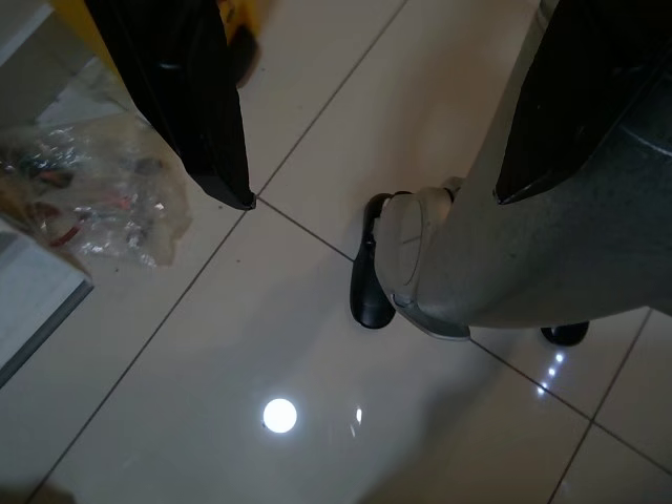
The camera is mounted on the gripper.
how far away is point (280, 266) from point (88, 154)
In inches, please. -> About 10.9 in, straight-line.
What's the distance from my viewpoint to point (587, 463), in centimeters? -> 56.0 cm from the camera.
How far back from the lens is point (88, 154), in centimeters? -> Around 51.3 cm.
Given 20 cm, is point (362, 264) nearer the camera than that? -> No
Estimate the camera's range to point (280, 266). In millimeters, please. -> It's 573 mm away.
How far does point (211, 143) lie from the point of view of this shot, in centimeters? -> Estimated at 8.0 cm.
